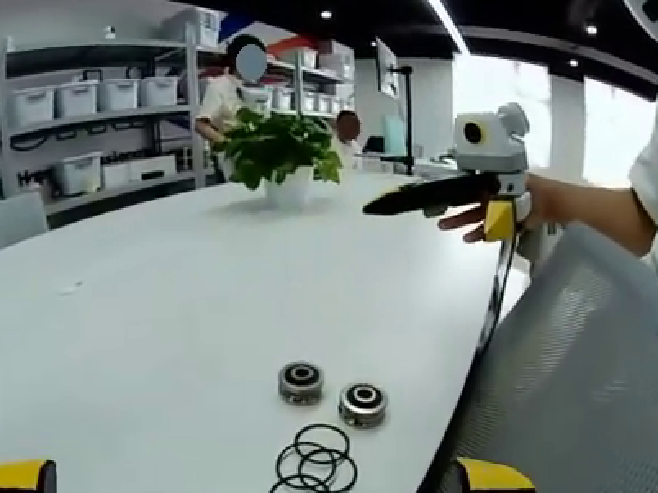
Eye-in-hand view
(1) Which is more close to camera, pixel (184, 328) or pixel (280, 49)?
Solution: pixel (184, 328)
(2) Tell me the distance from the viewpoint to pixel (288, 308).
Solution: 0.443 meters
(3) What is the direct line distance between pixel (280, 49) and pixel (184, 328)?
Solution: 4.381 meters
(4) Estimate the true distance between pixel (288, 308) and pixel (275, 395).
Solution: 0.164 meters
